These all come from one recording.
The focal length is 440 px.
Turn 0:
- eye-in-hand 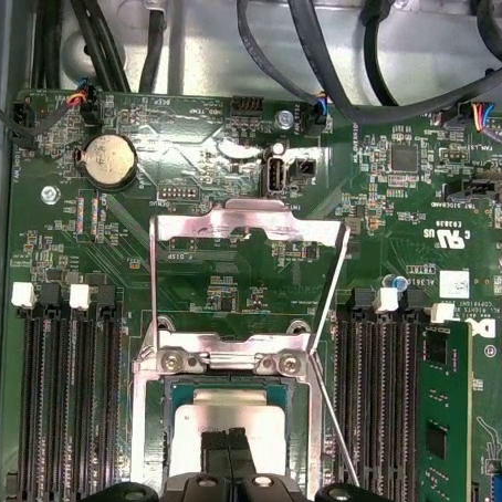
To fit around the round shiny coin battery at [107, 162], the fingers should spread 0.023 meters.
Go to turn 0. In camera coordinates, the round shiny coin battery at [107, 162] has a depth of 0.173 meters.
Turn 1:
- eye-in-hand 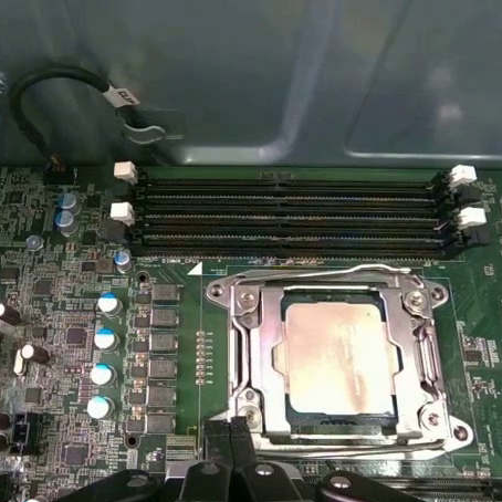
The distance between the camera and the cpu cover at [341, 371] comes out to 0.168 meters.
